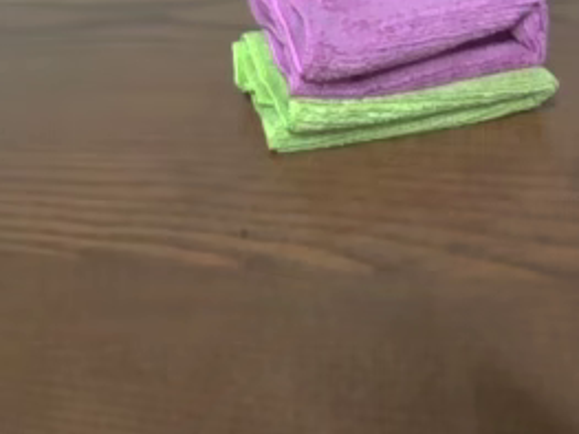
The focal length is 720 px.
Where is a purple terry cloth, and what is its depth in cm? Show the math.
Location: (392, 16)
Edge pixels: (249, 1), (544, 1)
Span in the image = 544 - 249 = 295 px
Physical span: about 15.9 cm
Distance from the camera = focal length * physical span / span in the image = 720 * 15.9 / 295 = 38.8 cm
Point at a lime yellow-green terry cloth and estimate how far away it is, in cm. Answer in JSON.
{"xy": [311, 122], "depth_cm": 37.0}
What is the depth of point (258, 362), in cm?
28.3
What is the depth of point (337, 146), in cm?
39.1
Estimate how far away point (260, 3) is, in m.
0.397
